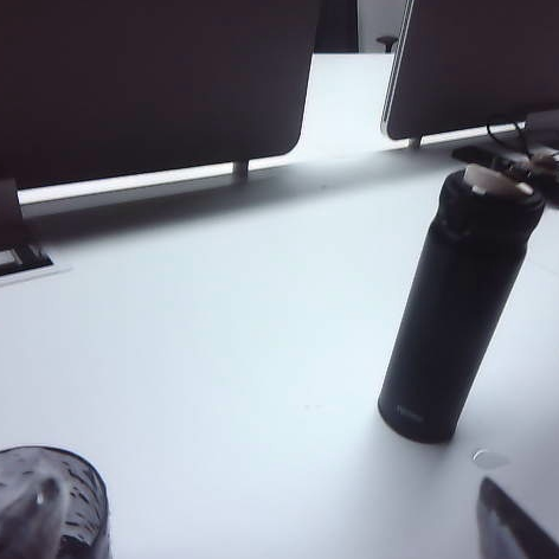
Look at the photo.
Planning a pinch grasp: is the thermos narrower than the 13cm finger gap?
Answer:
Yes.
